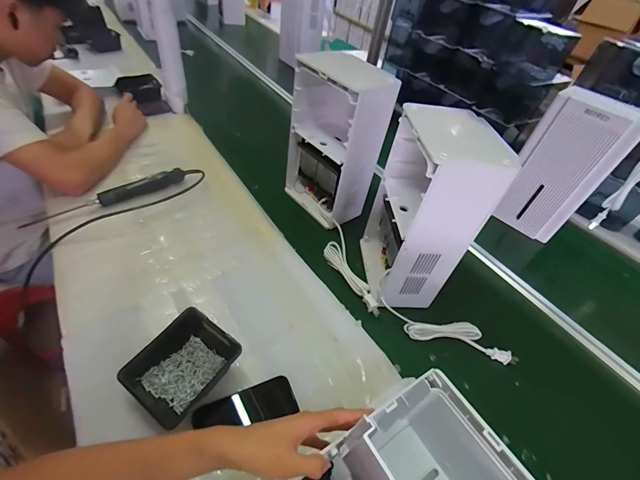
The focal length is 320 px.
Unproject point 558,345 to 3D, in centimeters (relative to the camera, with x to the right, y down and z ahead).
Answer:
(44.7, 19.8, 59.8)

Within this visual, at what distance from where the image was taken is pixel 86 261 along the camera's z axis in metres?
0.643

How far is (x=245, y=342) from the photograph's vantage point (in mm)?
579

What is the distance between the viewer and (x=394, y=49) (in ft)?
4.961

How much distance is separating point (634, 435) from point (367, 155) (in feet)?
2.256

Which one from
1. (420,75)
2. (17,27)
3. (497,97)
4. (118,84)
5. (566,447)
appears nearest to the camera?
(566,447)

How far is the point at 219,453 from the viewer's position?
13.36 inches

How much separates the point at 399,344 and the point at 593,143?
0.685 m

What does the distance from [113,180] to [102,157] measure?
0.066 metres

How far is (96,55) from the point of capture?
1.405 m

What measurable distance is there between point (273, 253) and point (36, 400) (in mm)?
1150

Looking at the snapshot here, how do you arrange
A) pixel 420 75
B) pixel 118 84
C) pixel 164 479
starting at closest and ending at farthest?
pixel 164 479
pixel 118 84
pixel 420 75

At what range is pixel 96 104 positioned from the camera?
1.022 meters

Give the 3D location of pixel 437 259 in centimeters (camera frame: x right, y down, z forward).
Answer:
(21.6, 3.7, 59.0)

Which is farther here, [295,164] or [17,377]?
[17,377]

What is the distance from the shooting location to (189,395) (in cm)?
48.9

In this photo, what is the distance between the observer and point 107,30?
1383 mm

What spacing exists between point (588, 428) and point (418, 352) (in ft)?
0.977

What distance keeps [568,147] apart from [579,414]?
0.626 meters

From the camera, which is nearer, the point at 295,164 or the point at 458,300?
the point at 458,300

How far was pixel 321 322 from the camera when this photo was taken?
0.626 metres

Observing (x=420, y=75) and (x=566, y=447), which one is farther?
(x=420, y=75)

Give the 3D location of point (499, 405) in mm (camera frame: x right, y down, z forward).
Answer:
(346, 319, 616)
